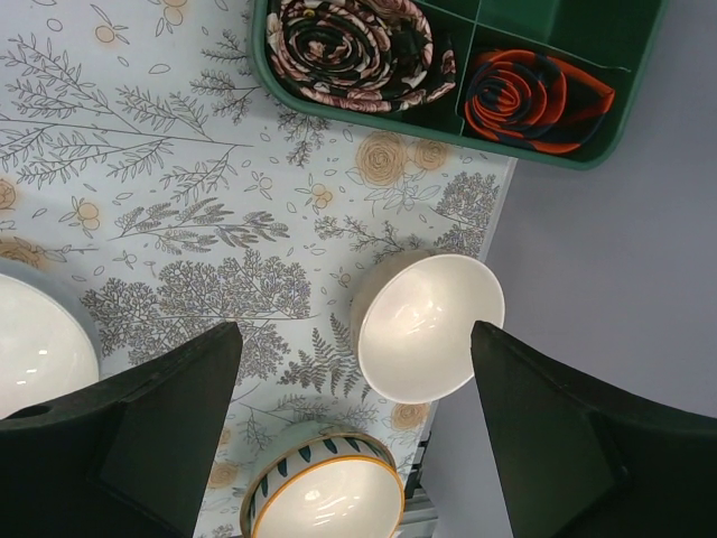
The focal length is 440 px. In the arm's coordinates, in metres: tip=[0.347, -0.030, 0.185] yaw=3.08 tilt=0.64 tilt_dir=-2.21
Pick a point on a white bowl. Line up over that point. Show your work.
White bowl: at (417, 307)
Spot straight below the gripper: (261, 222)
Gap right in the image ≈ 0.121 m
Gap up in the image ≈ -0.081 m
Image right, in the arm's axes = (cos(yaw), sin(yaw)) = (cos(3.08), sin(3.08)) = (-0.998, 0.062)
Image up, in the arm's axes = (-sin(yaw), cos(yaw)) = (-0.062, -0.998)
Move = gap right × image right + gap up × image up = 0.121 × (-0.998, 0.062) + (-0.081) × (-0.062, -0.998) = (-0.116, 0.088) m
Goal = tip + move = (0.347, -0.030) + (-0.116, 0.088) = (0.231, 0.058) m
Length of the move = √((-0.116)² + 0.088²) = 0.146 m
Lined up to begin with (within 0.02 m)? 0.146 ≥ 0.02, so no
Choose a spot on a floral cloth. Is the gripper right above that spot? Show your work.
Floral cloth: at (370, 55)
Spot straight below the gripper: (261, 222)
Gap right in the image ≈ 0.058 m
Gap up in the image ≈ 0.101 m
Image right, in the arm's axes = (cos(yaw), sin(yaw)) = (cos(3.08), sin(3.08)) = (-0.998, 0.062)
Image up, in the arm's axes = (-sin(yaw), cos(yaw)) = (-0.062, -0.998)
Move = gap right × image right + gap up × image up = 0.058 × (-0.998, 0.062) + 0.101 × (-0.062, -0.998) = (-0.064, -0.097) m
Goal = tip + move = (0.347, -0.030) + (-0.064, -0.097) = (0.283, -0.127) m
Length of the move = √((-0.064)² + (-0.097)²) = 0.116 m
Lined up (within 0.02 m)? 0.116 ≥ 0.02, so no
